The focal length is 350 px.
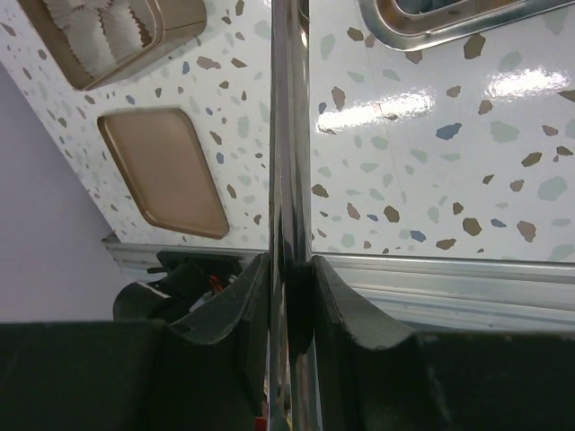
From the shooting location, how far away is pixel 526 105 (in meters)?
0.236

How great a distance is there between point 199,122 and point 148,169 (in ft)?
0.494

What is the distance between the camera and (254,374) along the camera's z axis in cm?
9.8

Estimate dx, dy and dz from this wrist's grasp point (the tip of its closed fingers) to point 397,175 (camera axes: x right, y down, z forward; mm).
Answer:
(93, -58, 165)

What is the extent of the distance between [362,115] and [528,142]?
0.125 meters

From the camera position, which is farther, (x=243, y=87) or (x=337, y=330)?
(x=243, y=87)

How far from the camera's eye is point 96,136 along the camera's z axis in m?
0.535

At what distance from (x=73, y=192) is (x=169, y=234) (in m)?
0.267

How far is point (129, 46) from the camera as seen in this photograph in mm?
346

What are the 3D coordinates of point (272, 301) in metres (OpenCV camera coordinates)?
(-0.008, 0.029, 0.128)

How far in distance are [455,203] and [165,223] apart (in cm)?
43.7

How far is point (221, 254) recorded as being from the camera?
0.532 m

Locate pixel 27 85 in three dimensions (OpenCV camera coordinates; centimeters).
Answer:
(-42.7, -21.6, 55.8)

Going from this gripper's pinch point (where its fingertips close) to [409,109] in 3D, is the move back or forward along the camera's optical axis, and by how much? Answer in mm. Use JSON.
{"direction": "forward", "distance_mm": 128}

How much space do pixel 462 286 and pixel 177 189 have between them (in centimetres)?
38.0

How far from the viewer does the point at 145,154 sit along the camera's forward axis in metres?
0.492

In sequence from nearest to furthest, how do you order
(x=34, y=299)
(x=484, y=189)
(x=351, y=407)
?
(x=351, y=407)
(x=484, y=189)
(x=34, y=299)

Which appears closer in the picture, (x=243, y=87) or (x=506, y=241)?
(x=506, y=241)

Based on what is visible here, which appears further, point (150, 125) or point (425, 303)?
point (150, 125)

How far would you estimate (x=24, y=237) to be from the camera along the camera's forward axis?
0.629 metres

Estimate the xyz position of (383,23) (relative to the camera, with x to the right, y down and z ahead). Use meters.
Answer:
(0.062, -0.137, 0.244)

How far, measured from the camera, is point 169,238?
59.3cm

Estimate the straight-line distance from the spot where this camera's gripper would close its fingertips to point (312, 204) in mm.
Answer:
240

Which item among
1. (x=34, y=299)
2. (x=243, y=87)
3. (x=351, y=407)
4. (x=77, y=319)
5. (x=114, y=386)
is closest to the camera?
(x=114, y=386)

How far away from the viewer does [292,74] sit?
129mm

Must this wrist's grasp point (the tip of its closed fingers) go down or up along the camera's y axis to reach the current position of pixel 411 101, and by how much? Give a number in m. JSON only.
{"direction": "up", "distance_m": 0.110}

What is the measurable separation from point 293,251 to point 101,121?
48.2 cm
